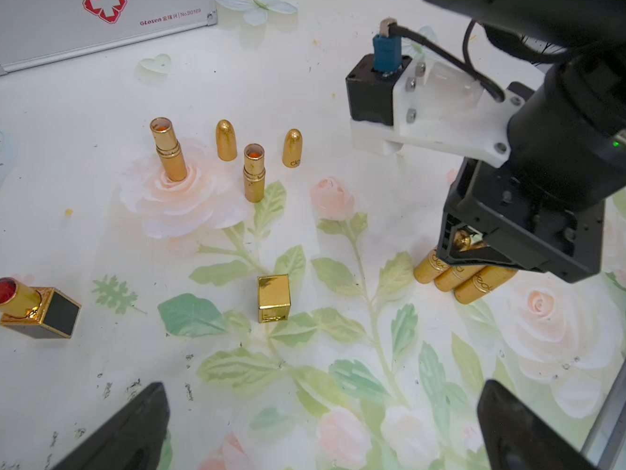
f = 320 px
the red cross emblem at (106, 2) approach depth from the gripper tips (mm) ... 337
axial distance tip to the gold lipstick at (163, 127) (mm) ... 205
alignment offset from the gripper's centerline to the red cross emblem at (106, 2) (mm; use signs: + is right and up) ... (-235, 131)
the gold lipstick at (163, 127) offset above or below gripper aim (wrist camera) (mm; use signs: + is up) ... 34
